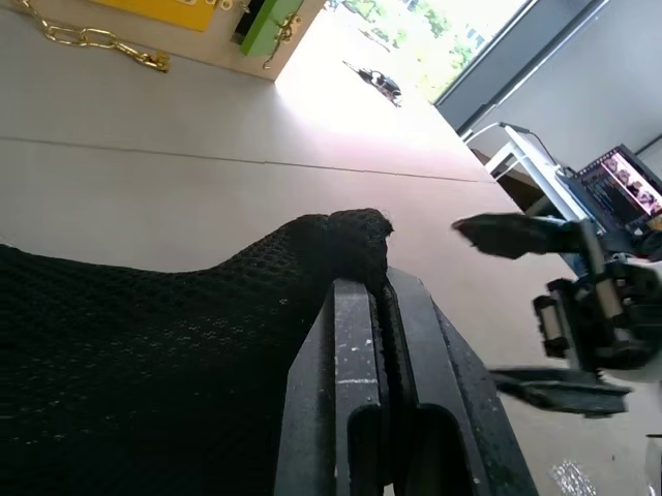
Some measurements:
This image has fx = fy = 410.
Q: Estimate how far from the lens the surface at (357, 94) is. Report lengths in cm. Digits only.
A: 53.0
Q: How far apart, point to point, are the surface at (316, 90) and the surface at (480, 383), in cm? Digits only.
A: 43.6
Q: From this vantage point, how far off is the surface at (328, 90), in cm? Digits only.
A: 47.5
Q: Where along the depth axis is the surface at (480, 383), counting from the camera, in cm? Digits only.
A: 6.5
Q: Estimate the distance between the camera and the surface at (334, 187). Report lengths in cm. Digits only.
A: 34.5
Q: Compared with the surface at (332, 149), is the surface at (223, 126) farther from the camera?
A: No.
